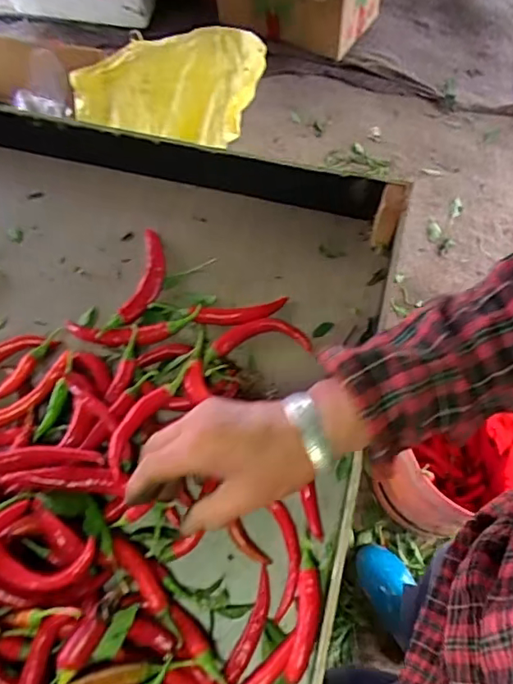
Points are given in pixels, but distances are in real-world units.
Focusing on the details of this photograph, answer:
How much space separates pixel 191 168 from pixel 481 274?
1.056 metres

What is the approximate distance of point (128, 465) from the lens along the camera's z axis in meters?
0.471

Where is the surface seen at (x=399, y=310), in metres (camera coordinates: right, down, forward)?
(0.365, -0.081, 1.377)

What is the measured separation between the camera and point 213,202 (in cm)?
63.3

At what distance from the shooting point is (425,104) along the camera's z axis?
5.868 ft

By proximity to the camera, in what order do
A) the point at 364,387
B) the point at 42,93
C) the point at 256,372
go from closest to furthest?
1. the point at 364,387
2. the point at 256,372
3. the point at 42,93

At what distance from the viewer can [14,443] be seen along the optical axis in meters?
0.476

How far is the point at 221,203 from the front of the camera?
0.632 meters

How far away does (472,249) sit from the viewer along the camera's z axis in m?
1.520

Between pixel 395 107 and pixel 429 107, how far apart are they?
13.2 cm

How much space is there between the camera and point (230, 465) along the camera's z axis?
12.86 inches

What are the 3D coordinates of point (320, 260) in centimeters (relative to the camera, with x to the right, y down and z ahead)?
(7.0, -9.0, 59.0)

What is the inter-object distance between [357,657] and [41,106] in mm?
1377

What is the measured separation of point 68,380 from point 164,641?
23.5cm

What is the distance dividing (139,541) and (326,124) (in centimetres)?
157.8

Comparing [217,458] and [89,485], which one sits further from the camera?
[89,485]

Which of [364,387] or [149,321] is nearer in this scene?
[364,387]

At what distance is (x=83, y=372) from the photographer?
53.3cm

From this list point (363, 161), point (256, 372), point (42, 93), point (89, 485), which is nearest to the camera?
point (89, 485)

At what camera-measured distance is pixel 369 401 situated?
0.314m

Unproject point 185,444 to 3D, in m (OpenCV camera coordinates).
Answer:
(-0.044, 0.064, 0.335)

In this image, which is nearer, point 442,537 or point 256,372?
point 256,372

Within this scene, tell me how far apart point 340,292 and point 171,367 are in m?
0.195
